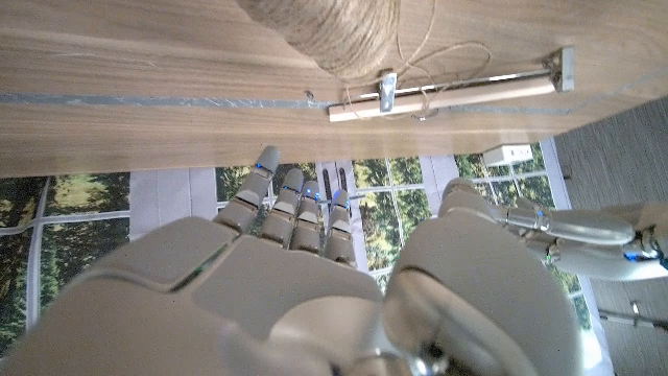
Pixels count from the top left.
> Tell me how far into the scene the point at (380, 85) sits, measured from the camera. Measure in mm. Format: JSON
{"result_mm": 313}
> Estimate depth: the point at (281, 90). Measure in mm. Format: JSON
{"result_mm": 293}
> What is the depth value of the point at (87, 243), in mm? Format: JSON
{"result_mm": 426}
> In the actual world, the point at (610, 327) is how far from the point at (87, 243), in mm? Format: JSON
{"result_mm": 2573}
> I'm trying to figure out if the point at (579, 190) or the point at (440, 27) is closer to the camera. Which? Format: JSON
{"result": "point at (440, 27)"}
